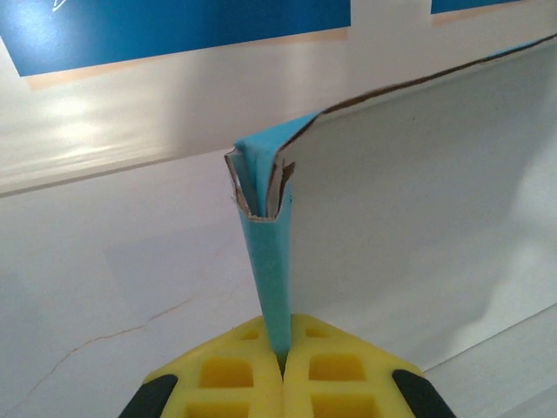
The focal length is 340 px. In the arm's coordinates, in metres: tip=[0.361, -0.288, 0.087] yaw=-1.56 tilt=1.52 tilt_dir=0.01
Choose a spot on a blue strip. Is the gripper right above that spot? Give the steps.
Blue strip: at (88, 32)
Going straight down, the gripper lands at: (284, 335)
Gap right in the picture: about -0.216 m
Gap up in the picture: about 0.375 m
Picture right, in the arm's axes = (cos(yaw), sin(yaw)) = (cos(-1.56), sin(-1.56)) = (0.011, -1.000)
Picture up, in the arm's axes = (-sin(yaw), cos(yaw)) = (1.000, 0.011)
Move = gap right * picture right + gap up * picture up = -0.216 * (0.011, -1.000) + 0.375 * (1.000, 0.011) = (0.373, 0.220) m
Target = tip + move = (0.361, -0.288) + (0.373, 0.220) = (0.734, -0.068) m
Length of the move = sqrt(0.373^2 + 0.220^2) = 0.433 m
Lined up (within 0.02 m)? 0.433 >= 0.02, so no
